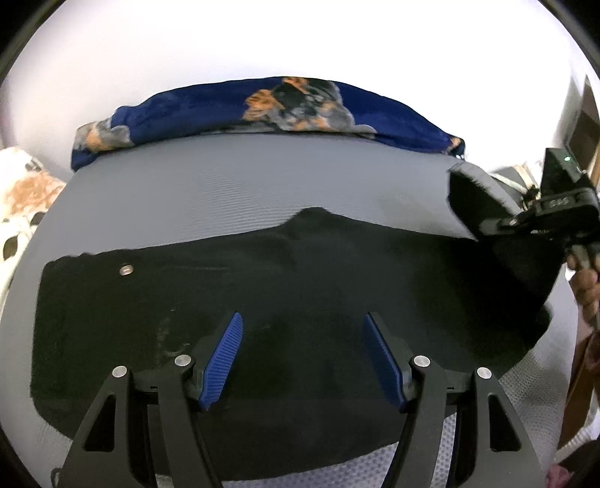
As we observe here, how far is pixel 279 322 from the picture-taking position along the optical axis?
0.17m

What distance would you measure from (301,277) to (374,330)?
10.8cm

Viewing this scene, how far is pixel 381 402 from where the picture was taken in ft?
0.45

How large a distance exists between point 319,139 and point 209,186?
0.26m

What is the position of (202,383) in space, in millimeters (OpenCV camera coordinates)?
(-34, 45, 65)

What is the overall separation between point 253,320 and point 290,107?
0.40 metres

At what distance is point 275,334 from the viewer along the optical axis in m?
0.17

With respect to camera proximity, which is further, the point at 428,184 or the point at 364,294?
the point at 428,184

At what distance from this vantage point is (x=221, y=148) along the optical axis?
36.5cm

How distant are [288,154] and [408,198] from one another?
212 mm

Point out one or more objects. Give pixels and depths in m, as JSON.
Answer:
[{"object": "metal button", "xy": [126, 269], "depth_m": 0.173}]

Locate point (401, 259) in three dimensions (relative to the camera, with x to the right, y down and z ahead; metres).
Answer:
(0.110, 0.008, 0.236)

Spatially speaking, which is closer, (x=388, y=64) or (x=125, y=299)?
(x=125, y=299)

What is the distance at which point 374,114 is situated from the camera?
0.42 metres

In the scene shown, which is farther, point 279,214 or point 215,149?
point 215,149

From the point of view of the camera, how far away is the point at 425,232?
28.2cm

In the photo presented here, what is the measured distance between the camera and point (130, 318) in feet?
0.48

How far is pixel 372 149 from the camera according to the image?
1.437 ft
